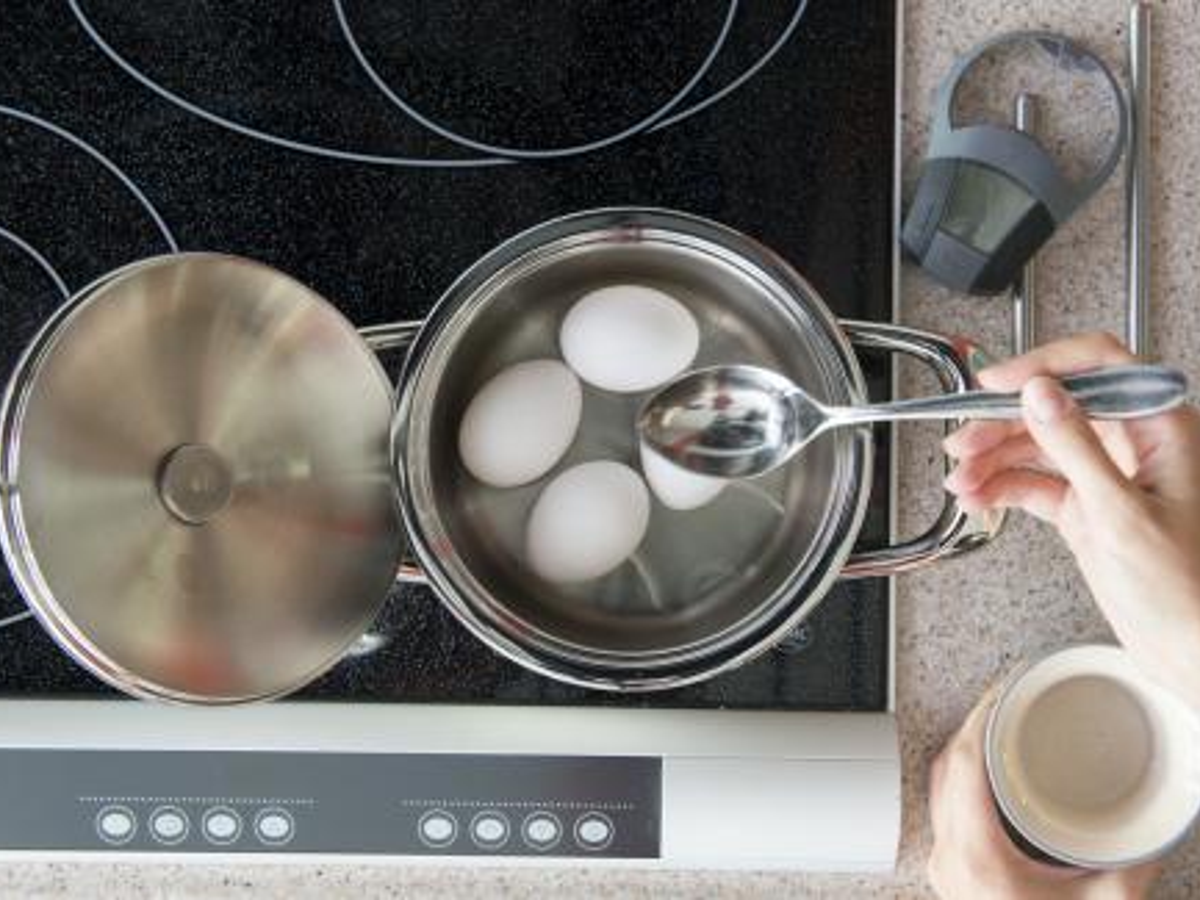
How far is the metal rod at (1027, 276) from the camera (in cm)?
75.7
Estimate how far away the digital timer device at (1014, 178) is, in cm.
72.7
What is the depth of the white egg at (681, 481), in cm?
70.7
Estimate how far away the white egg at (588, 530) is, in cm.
70.8
